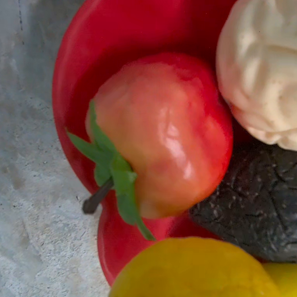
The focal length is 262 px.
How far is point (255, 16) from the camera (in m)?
0.079
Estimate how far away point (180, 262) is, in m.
0.072
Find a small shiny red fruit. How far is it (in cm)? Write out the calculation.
Pixel: (162, 133)
Opposite edges: (115, 73), (206, 197)
Span in the image = sqrt((206 - 115)**2 + (197 - 73)**2) = 154 px
Real span ~ 5.4 cm
Depth = focal length * real span / span in the image = 262 * 5.4 / 154 = 9.2 cm
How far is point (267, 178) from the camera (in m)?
0.114
